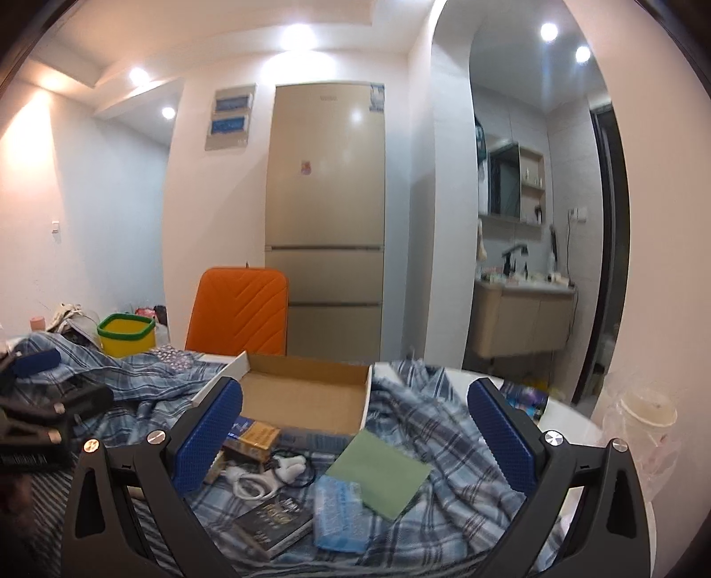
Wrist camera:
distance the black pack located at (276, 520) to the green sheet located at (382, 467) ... 4.9 inches
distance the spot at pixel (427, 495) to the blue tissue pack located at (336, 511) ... 3.9 inches
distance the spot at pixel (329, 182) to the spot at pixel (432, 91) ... 31.0 inches
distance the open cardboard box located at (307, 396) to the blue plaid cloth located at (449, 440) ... 9.4 inches
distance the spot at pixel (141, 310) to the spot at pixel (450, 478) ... 128.1 inches
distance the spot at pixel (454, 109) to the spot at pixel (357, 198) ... 30.2 inches
